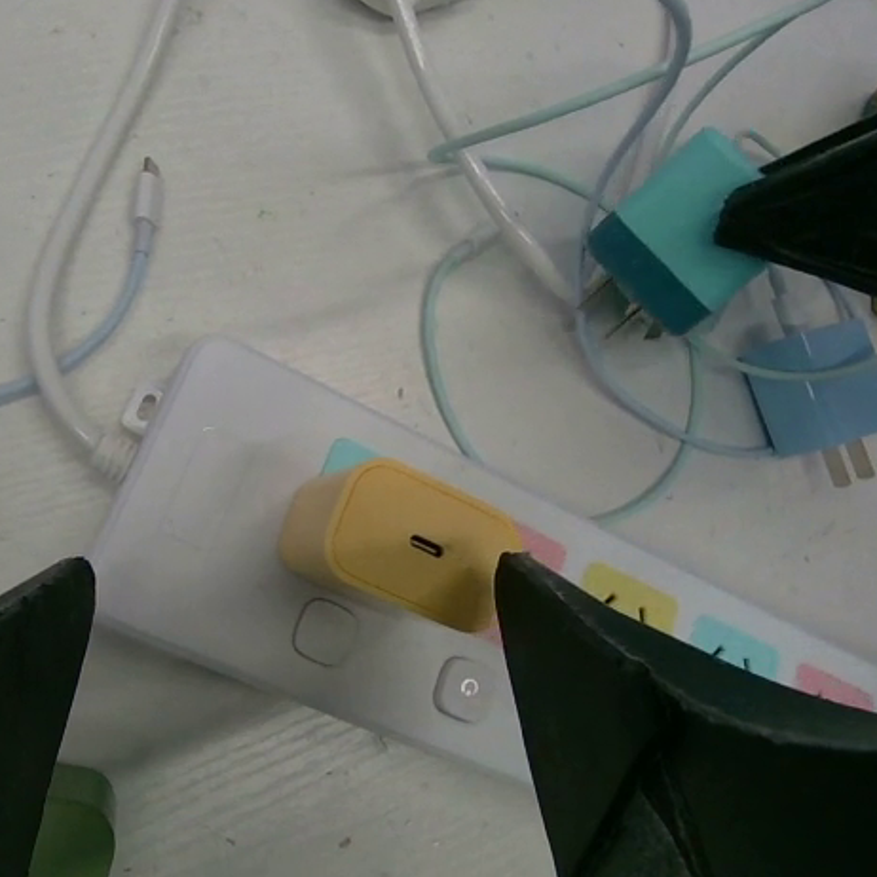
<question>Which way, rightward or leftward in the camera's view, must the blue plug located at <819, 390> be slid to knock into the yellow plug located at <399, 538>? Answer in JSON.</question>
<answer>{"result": "leftward"}</answer>
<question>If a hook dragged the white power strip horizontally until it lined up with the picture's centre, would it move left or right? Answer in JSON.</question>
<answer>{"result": "right"}</answer>
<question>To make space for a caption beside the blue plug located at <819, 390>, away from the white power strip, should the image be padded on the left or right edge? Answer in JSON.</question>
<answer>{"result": "right"}</answer>
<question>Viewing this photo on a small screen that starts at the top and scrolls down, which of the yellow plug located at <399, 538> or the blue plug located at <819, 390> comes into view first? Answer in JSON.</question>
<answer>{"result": "the blue plug"}</answer>
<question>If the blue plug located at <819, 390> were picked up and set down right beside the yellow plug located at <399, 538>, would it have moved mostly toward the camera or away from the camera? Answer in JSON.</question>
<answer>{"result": "toward the camera"}</answer>
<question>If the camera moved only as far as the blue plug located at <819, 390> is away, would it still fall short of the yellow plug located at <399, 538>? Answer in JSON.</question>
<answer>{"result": "no"}</answer>
